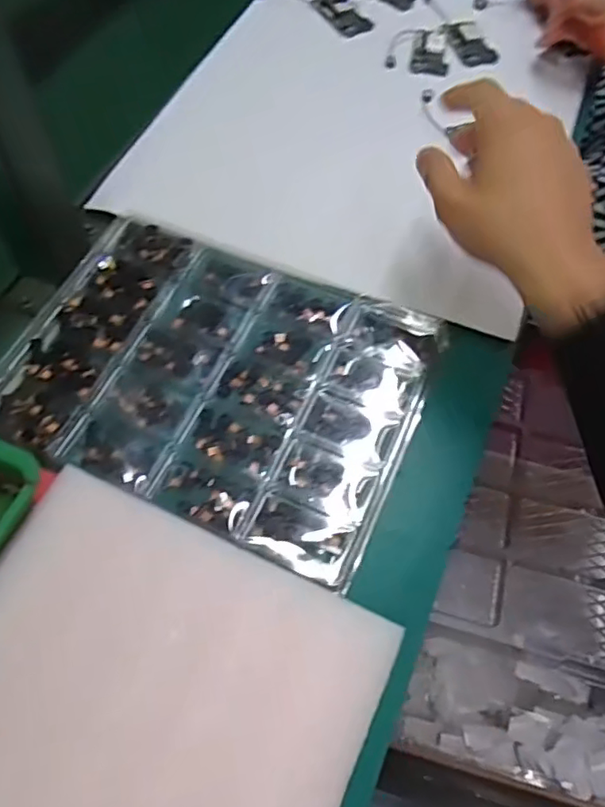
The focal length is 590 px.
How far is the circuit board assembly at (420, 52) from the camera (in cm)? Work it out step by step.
Edges: (384, 62), (448, 63)
Actual size ≈ 6.5 cm
Size in the image = √((448 - 384)² + (63 - 62)²) = 64 px
Depth = focal length · actual size / size in the image = 590 · 6.5 / 64 = 59.9 cm
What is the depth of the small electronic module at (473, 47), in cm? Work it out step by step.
Edges: (451, 22), (485, 65)
Actual size ≈ 5.6 cm
Size in the image = √((485 - 451)² + (65 - 22)²) = 55 px
Depth = focal length · actual size / size in the image = 590 · 5.6 / 55 = 60.1 cm
